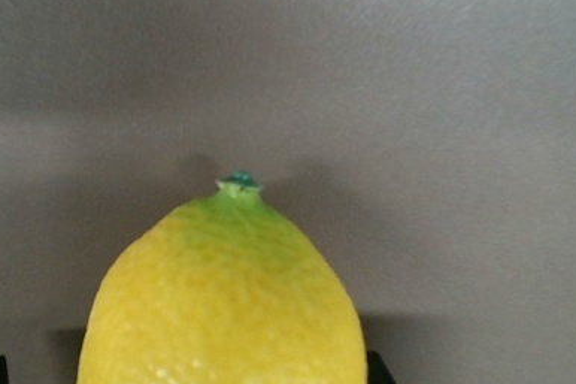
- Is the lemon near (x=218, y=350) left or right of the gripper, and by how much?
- 0.4 in right
